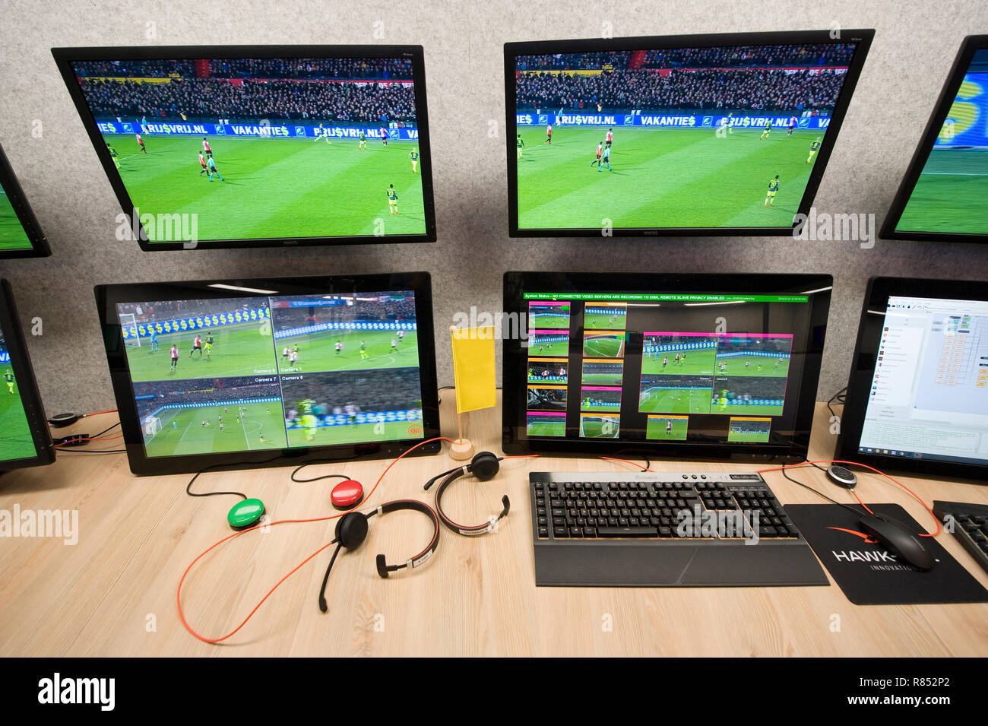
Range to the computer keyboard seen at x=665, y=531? ~34.8 inches
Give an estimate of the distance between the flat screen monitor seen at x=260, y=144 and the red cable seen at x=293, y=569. ~26.5 inches
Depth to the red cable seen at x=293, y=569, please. ~33.6 inches
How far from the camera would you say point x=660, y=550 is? ~33.9 inches
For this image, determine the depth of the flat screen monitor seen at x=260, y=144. ~36.8 inches
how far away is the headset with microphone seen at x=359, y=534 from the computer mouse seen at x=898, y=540 ~31.9 inches
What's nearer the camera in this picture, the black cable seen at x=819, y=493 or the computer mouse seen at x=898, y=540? the computer mouse
